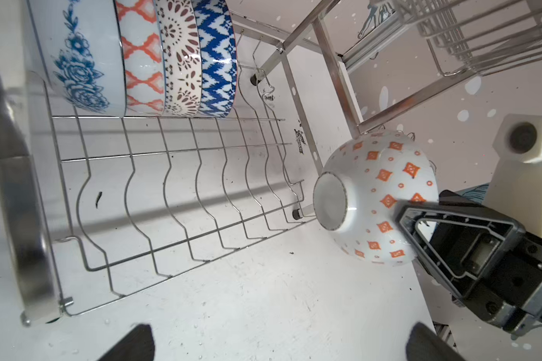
Q1. Sorting the image centre and the brown-dotted white bowl at (178, 51) by x ascending, which comes first, the centre or the object?
A1. The object

Q2. Suppose a robot drags the red-white lattice bowl at (138, 47) a little to the left. Relative to the image, is that toward the centre or away from the centre?
A2. Away from the centre

Q3. Suppose the lens faces north horizontally: is the brown-dotted white bowl at (178, 51) more to the west or east of the image centre?
A3. West

Q4. Pushing it away from the image centre, which direction does the red-white lattice bowl at (138, 47) go: left or right?
A4. Left

Q5. Was the camera aimed too far left to have the orange patterned bowl at (362, 184) centred?
A5. Yes

